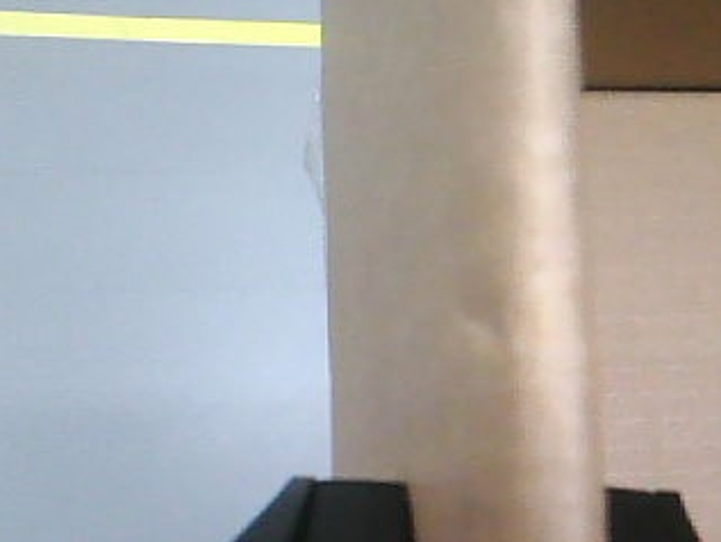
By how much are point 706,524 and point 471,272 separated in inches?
9.76

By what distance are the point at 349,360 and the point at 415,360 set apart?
0.06 metres

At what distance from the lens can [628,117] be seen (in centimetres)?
33.8

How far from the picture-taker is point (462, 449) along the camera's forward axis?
0.287 ft

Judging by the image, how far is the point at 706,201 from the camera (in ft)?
1.10

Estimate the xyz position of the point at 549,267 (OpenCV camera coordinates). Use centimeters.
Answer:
(1.4, 0.0, 8.1)

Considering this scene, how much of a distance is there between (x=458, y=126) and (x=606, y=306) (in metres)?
0.24

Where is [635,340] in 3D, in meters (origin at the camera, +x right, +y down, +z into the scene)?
(0.080, 0.020, 0.322)

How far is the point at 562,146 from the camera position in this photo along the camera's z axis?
3.25 inches

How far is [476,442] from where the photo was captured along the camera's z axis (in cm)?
8.4

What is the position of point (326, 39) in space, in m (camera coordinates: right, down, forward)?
(-0.006, -0.043, 0.211)

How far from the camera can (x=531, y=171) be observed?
8.3 cm

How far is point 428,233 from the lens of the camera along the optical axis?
4.01 inches

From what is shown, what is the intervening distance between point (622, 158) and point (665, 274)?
3.8 centimetres

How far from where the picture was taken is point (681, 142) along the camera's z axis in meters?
0.34

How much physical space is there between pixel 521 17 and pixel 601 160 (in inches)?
10.06

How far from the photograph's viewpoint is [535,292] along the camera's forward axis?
8.0 cm
